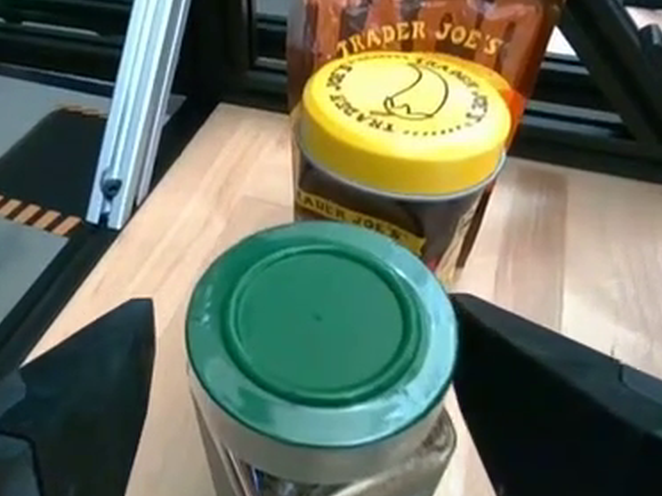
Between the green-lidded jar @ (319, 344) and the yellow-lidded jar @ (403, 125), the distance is 6 centimetres.
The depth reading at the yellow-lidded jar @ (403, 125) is 13 centimetres.
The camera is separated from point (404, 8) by 18 centimetres.
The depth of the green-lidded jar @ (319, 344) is 9 centimetres.
